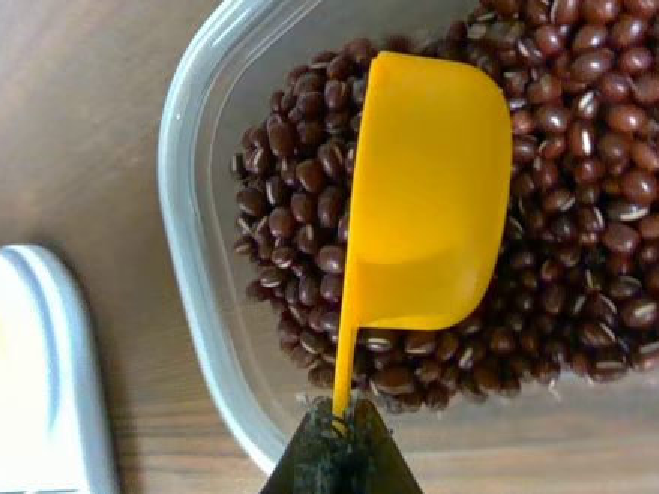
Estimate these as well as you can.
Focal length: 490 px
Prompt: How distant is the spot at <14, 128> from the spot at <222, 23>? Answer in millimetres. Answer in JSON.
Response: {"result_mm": 356}

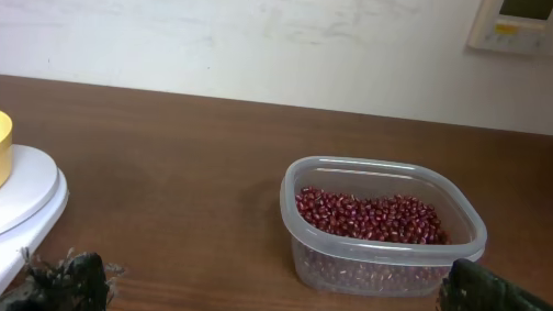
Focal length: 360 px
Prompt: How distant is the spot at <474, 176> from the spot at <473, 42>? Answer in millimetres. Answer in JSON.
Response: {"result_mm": 229}

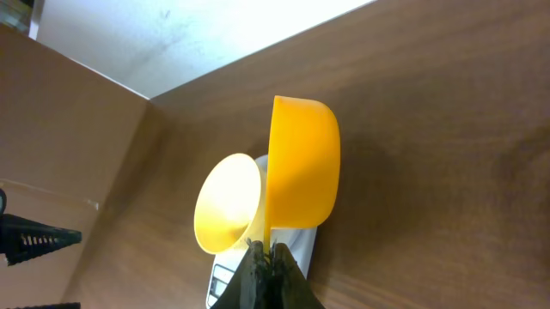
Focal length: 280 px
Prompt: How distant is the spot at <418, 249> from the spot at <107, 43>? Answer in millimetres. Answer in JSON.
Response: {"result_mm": 856}

